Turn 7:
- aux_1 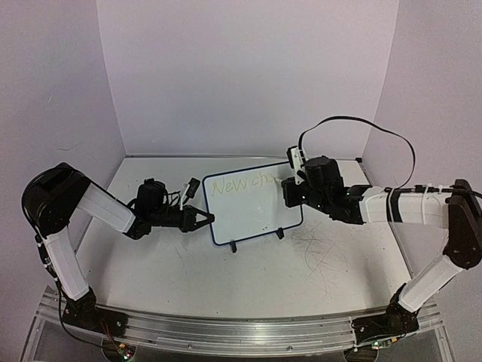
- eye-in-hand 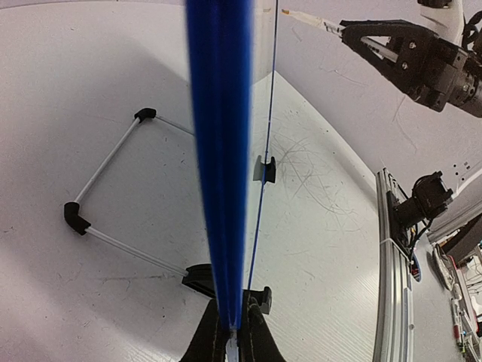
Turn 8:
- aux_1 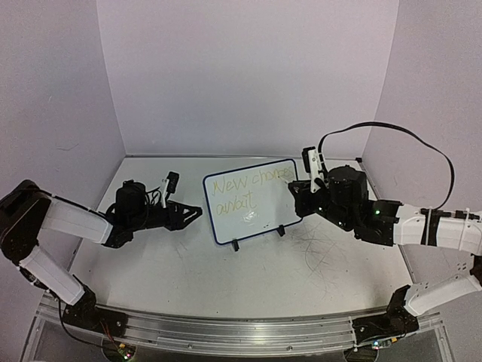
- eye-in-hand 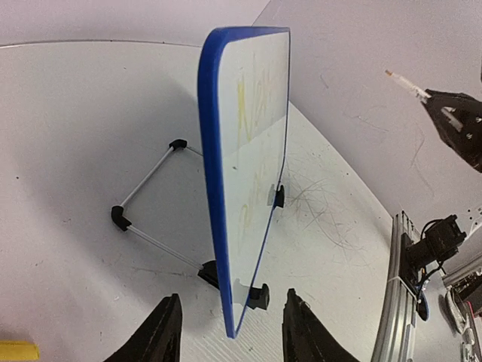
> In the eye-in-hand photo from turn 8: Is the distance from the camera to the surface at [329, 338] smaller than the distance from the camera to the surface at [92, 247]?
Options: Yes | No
Yes
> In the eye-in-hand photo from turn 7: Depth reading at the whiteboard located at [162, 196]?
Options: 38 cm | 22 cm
22 cm
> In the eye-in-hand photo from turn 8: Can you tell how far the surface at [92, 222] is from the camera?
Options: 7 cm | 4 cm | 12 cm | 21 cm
21 cm
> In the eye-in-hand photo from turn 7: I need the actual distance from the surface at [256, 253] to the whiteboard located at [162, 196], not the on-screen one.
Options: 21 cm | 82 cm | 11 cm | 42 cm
11 cm
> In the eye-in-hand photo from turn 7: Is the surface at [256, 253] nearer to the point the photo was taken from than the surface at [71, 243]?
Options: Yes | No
No
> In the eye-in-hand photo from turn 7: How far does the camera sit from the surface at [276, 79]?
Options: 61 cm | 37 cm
61 cm
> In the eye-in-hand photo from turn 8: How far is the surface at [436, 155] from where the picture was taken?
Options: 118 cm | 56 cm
56 cm
